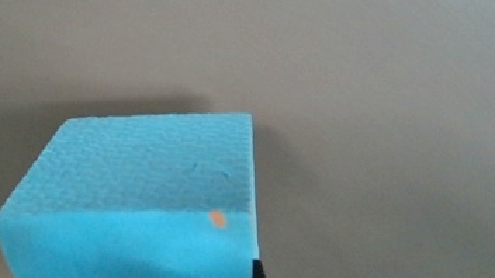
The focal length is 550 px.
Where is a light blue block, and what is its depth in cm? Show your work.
Position in the image: (127, 225)
Endpoints: (13, 273), (250, 267)
Size in the image = sqrt((250 - 13)**2 + (273 - 267)**2) = 237 px
Physical size ~ 5.5 cm
Depth = focal length * physical size / size in the image = 550 * 5.5 / 237 = 12.8 cm
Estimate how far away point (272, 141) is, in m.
0.193
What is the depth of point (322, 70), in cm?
18.5
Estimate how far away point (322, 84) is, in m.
0.187
